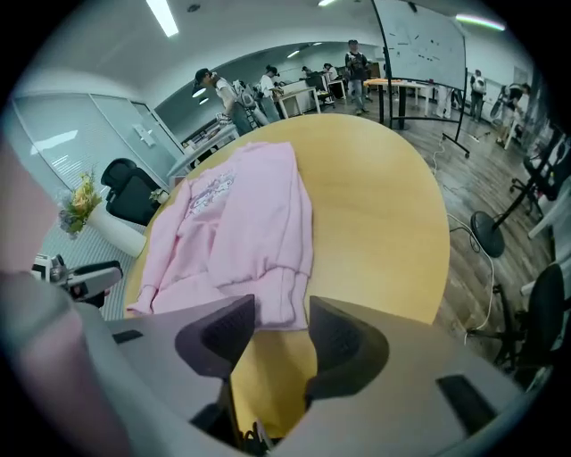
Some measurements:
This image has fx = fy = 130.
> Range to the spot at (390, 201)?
0.130 m.
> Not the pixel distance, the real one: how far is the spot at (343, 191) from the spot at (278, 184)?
0.089 m.
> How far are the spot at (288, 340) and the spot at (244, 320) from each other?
0.045 m.
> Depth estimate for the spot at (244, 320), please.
0.089 m.
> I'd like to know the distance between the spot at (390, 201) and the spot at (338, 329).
0.145 m.
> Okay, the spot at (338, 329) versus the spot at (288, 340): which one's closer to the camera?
The spot at (338, 329).
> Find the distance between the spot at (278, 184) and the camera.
0.188 m.
